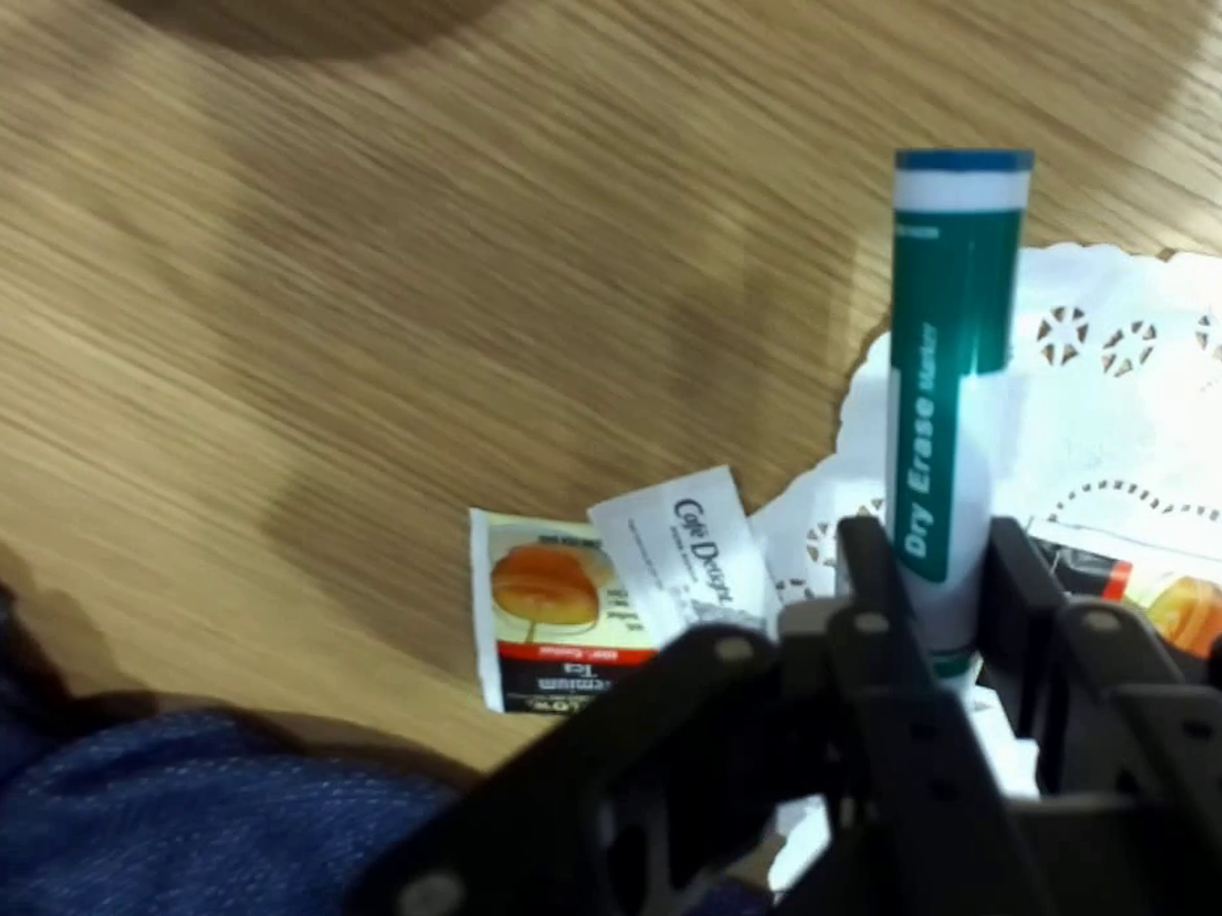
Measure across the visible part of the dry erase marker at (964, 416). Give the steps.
Real span ≈ 1.8 cm
Edge pixels: (890, 412), (1010, 419)
Span in the image = √((1010 − 890)² + (419 − 412)²) = 120 px
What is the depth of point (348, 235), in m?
0.227
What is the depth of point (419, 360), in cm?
23.9
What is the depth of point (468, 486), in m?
0.253
